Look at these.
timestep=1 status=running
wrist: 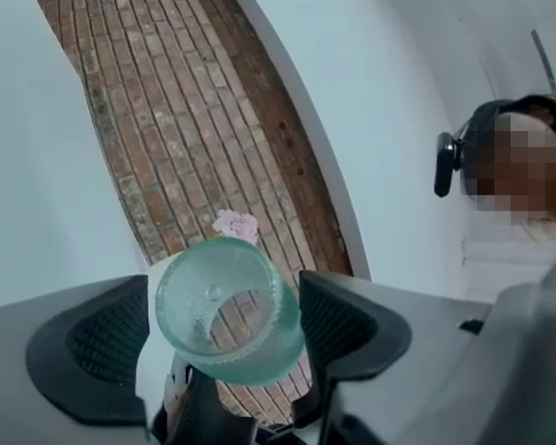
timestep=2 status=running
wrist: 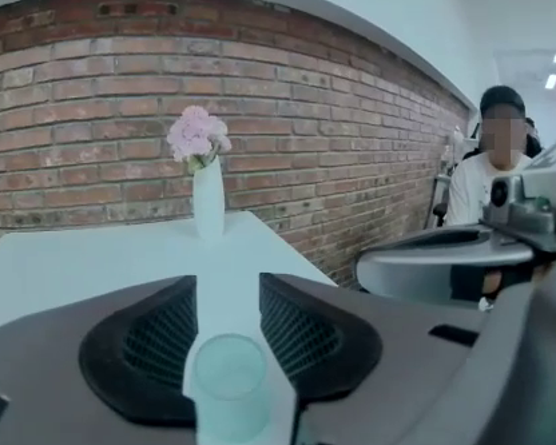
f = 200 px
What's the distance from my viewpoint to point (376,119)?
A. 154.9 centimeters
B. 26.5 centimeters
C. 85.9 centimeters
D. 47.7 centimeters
C.
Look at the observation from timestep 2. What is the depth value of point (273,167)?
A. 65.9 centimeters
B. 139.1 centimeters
A.
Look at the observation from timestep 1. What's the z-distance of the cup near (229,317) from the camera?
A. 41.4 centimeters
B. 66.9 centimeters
B.
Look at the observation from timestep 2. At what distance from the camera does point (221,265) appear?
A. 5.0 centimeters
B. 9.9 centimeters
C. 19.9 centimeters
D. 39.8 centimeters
D.
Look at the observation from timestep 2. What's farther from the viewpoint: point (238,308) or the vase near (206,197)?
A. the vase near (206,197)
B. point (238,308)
A.
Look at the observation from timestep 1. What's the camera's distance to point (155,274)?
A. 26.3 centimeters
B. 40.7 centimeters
B.
